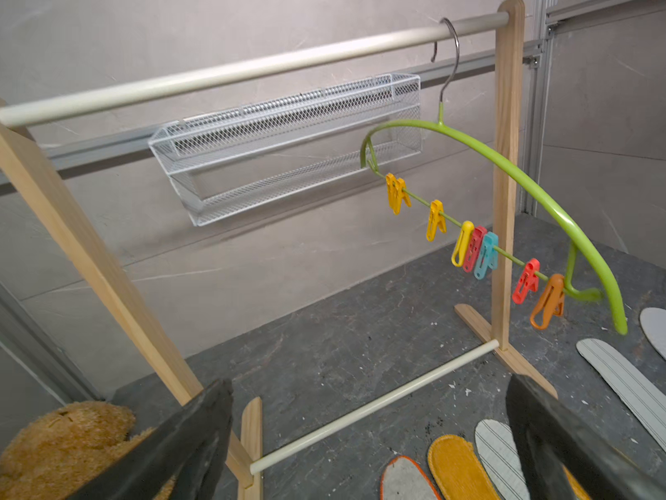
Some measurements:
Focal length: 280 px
In this image, the teal clip sits on the gripper's right.
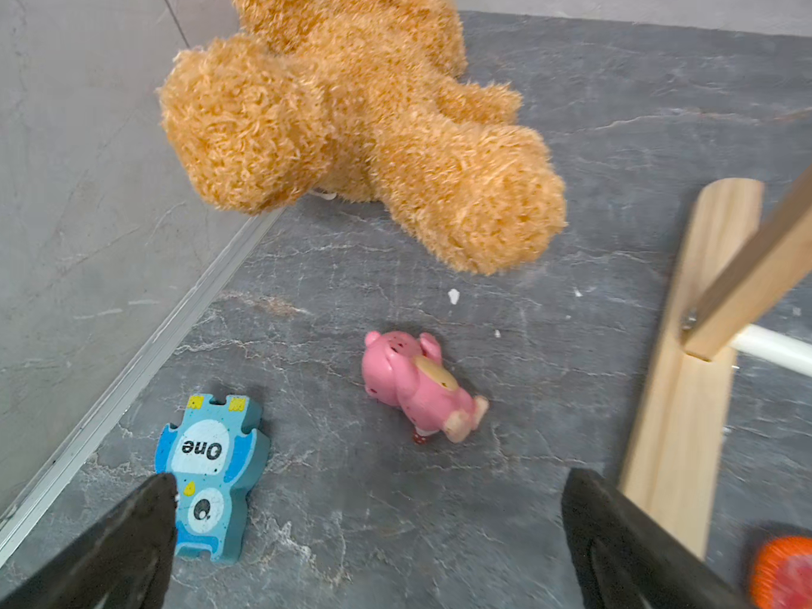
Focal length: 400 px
In this image, the blue toy sits on the gripper's left.
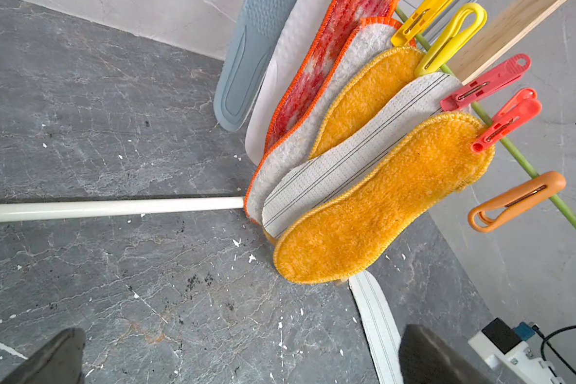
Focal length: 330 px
In this image, the orange fuzzy insole near (386,75) sits on the gripper's right.
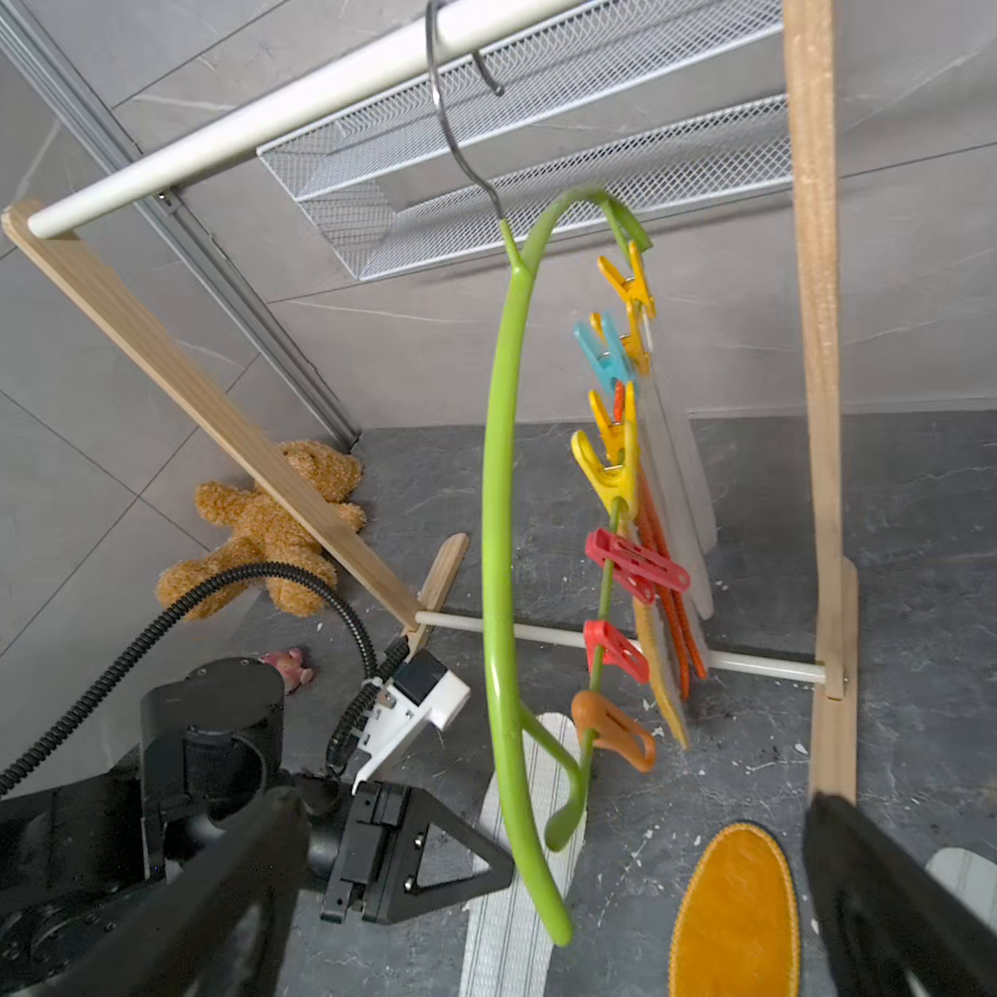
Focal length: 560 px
In this image, the red clip near (600,631) sits on the gripper's right.
